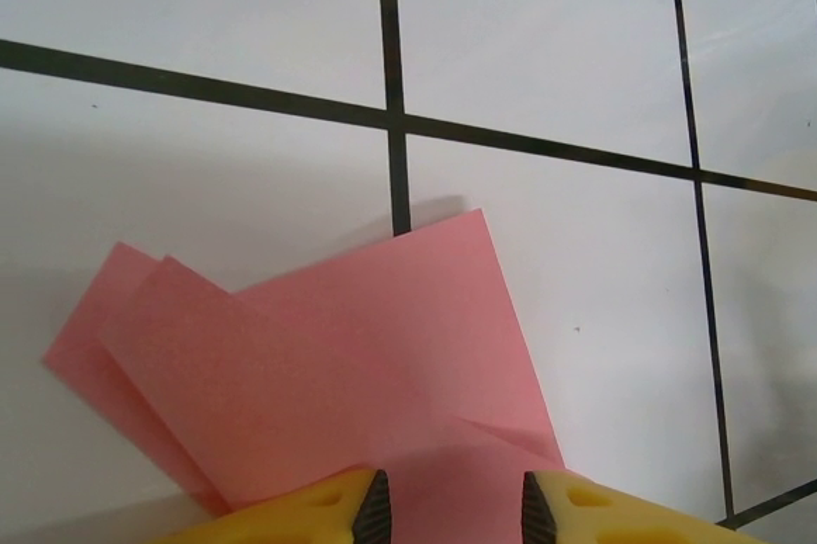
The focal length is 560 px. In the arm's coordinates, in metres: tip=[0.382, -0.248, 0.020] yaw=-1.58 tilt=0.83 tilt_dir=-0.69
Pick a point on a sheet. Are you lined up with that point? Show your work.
Sheet: at (324, 376)
Going straight down, the gripper lands at: (427, 486)
Offset right in the picture ≈ -0.021 m
Offset up in the picture ≈ 0.020 m
Picture right, in the arm's axes = (cos(yaw), sin(yaw)) = (cos(-1.58), sin(-1.58)) = (-0.009, -1.000)
Picture up, in the arm's axes = (-sin(yaw), cos(yaw)) = (1.000, -0.009)
Move = offset right · picture right + offset up · picture up = -0.021 · (-0.009, -1.000) + 0.020 · (1.000, -0.009) = (0.020, 0.021) m
Target = tip + move = (0.382, -0.248) + (0.020, 0.021) = (0.402, -0.227) m
Distance to move = √(0.020² + 0.021²) = 0.029 m
Lined up (within 0.02 m)? 0.029 ≥ 0.02, so no
